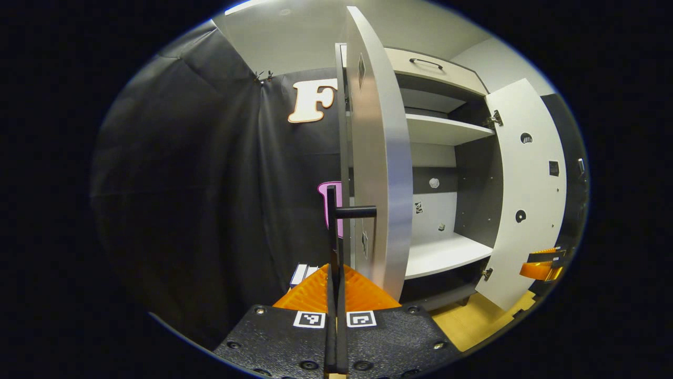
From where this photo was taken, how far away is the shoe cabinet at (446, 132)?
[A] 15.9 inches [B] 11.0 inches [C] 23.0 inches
A
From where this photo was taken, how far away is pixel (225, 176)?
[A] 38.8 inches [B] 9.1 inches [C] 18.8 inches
C
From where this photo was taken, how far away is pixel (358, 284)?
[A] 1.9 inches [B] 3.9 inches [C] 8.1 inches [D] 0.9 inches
B
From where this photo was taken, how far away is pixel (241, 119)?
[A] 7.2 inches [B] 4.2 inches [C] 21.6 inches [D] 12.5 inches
C
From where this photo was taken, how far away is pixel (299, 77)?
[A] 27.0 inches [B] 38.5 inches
A
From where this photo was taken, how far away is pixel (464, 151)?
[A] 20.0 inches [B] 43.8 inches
A
